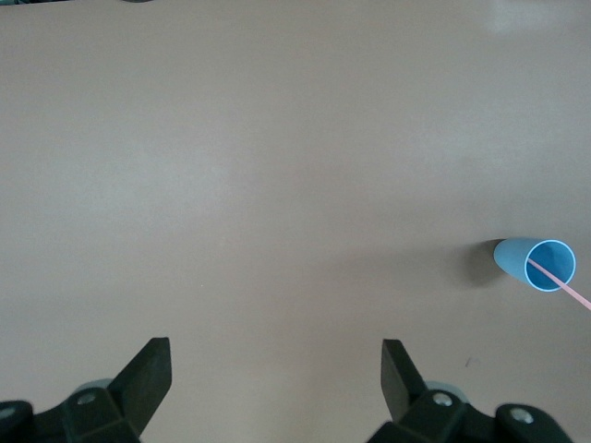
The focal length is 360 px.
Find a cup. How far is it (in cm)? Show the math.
Pixel: (514, 257)
Edge pixels: (533, 287), (536, 238)
Apparent size = √((536 - 533)² + (287 - 238)²) = 49 px
Physical size ≈ 7.9 cm
Depth = focal length × physical size / apparent size = 360 × 7.9 / 49 = 58.0 cm
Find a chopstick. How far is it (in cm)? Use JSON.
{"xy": [565, 287], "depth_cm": 49.4}
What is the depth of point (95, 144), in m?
0.599
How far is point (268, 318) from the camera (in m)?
0.632
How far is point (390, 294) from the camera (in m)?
0.633
